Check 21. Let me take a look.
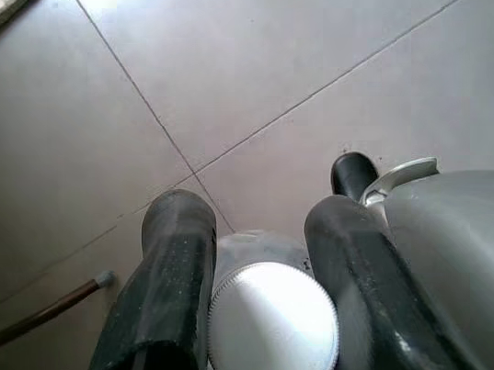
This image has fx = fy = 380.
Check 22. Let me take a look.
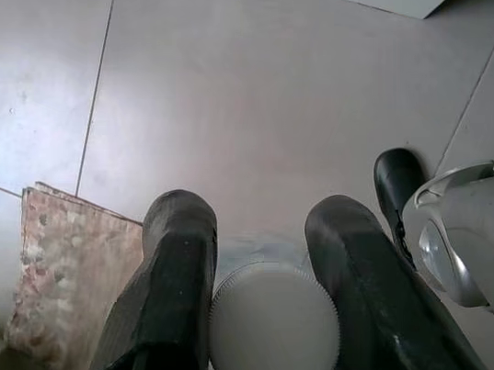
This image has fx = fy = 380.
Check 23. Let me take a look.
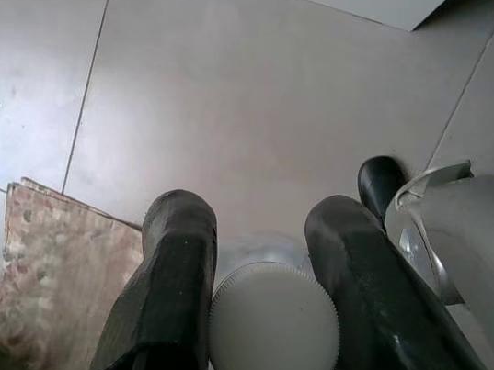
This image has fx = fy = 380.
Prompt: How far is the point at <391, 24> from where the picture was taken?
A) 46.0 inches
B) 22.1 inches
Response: B

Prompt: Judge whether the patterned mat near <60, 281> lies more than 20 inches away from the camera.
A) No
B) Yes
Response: B

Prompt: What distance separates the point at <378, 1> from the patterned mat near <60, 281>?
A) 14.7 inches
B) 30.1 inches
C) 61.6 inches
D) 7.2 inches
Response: B

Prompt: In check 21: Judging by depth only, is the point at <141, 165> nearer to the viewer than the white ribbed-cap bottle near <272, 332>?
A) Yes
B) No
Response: B

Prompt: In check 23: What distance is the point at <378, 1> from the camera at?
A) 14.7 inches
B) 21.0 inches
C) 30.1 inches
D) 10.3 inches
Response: B

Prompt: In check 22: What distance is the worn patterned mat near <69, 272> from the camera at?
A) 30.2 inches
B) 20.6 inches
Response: A

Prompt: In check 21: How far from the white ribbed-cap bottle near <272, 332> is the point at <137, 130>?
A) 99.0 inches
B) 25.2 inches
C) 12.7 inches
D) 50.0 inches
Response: B

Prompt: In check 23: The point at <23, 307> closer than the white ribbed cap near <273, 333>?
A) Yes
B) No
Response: B

